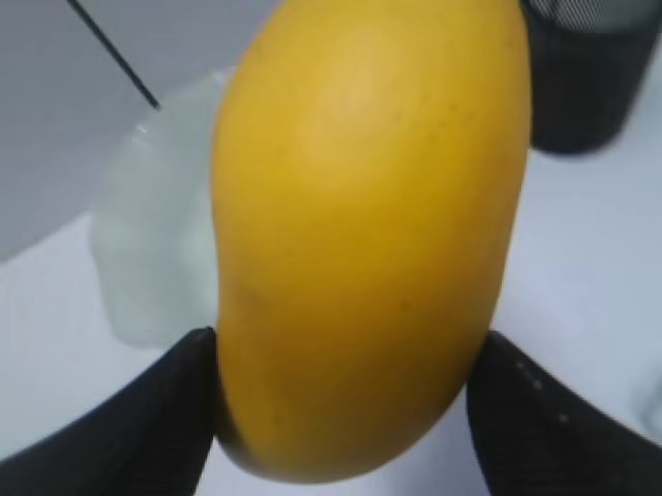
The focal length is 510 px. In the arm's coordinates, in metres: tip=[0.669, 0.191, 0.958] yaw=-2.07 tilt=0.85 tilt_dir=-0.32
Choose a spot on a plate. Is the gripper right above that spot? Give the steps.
Plate: pixel (156, 249)
Spot straight below the gripper: (342, 380)
Offset right in the picture ≈ -0.149 m
Offset up in the picture ≈ 0.112 m
Picture right, in the arm's axes = (cos(yaw), sin(yaw)) = (cos(-2.07), sin(-2.07)) = (-0.479, -0.878)
Picture up, in the arm's axes = (-sin(yaw), cos(yaw)) = (0.878, -0.479)
Move = offset right * picture right + offset up * picture up = -0.149 * (-0.479, -0.878) + 0.112 * (0.878, -0.479) = (0.170, 0.077) m
Goal = tip + move = (0.669, 0.191) + (0.170, 0.077) = (0.839, 0.268) m
Distance to move = sqrt(0.170^2 + 0.077^2) = 0.187 m
Lined up (within 0.02 m)? 0.187 >= 0.02, so no
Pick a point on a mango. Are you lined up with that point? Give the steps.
Mango: pixel (362, 207)
Spot straight below the gripper: (342, 380)
Offset right in the picture ≈ 0.013 m
Offset up in the picture ≈ 0.015 m
Picture right, in the arm's axes = (cos(yaw), sin(yaw)) = (cos(-2.07), sin(-2.07)) = (-0.479, -0.878)
Picture up, in the arm's axes = (-sin(yaw), cos(yaw)) = (0.878, -0.479)
Move = offset right * picture right + offset up * picture up = 0.013 * (-0.479, -0.878) + 0.015 * (0.878, -0.479) = (0.007, -0.019) m
Goal = tip + move = (0.669, 0.191) + (0.007, -0.019) = (0.676, 0.172) m
Distance to move = sqrt(0.007^2 + (-0.019)^2) = 0.02025 m
Lined up (within 0.02 m)? 0.02025 >= 0.02, so no
